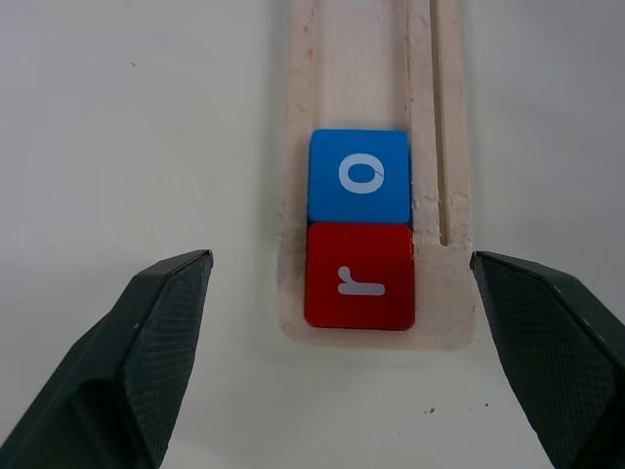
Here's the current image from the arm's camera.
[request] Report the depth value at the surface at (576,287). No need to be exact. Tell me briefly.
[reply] The surface at (576,287) appears at a camera distance of 3 inches.
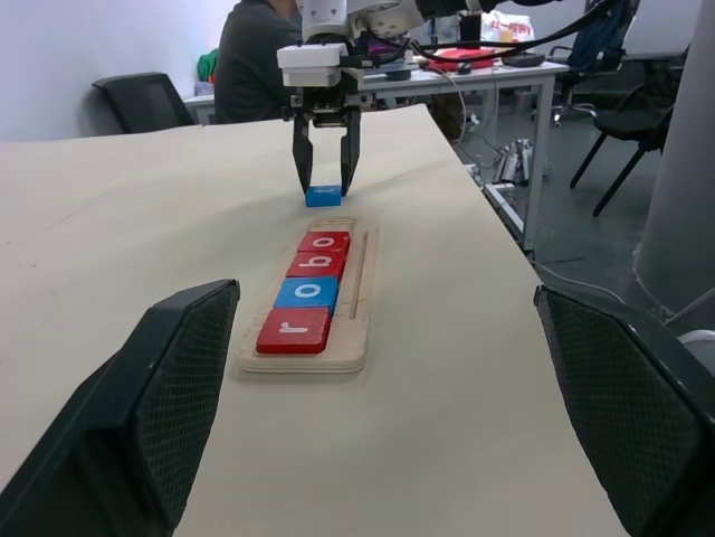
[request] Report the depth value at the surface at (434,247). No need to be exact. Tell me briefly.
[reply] The surface at (434,247) appears at a camera distance of 13 inches.
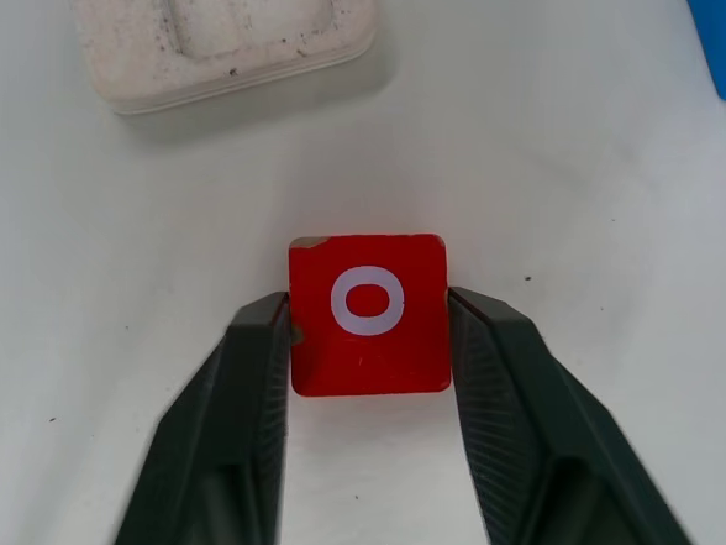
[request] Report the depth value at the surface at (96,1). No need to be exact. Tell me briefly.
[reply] The surface at (96,1) appears at a camera distance of 3 inches.
